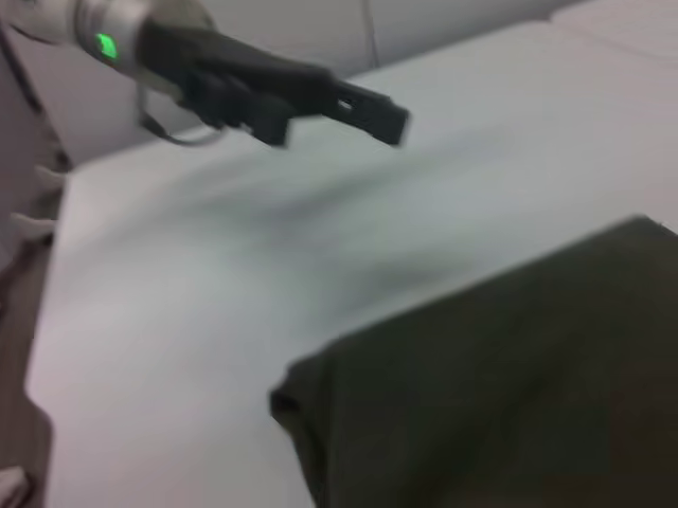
- Camera distance of the spot at (332,66)? Roughly is fine.
- about 86 cm
- What depth would a depth sensor at the camera report for the shirt at pixel (498,393)? Roughly is fine.
- about 33 cm
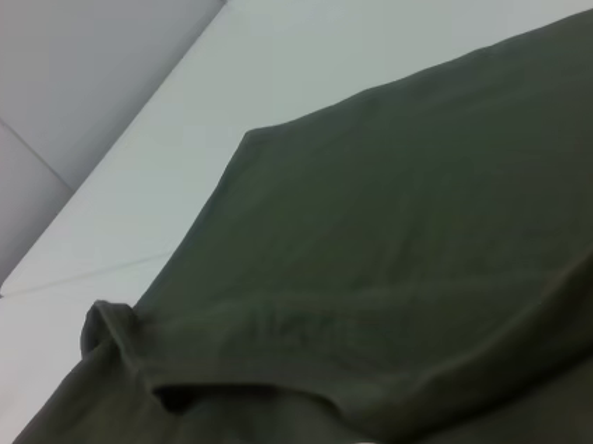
- Camera distance of the shirt at pixel (455,221)? Roughly is fine.
- about 46 cm
- What depth would a depth sensor at the camera report for the spot at (38,94)? Roughly is fine.
- about 107 cm
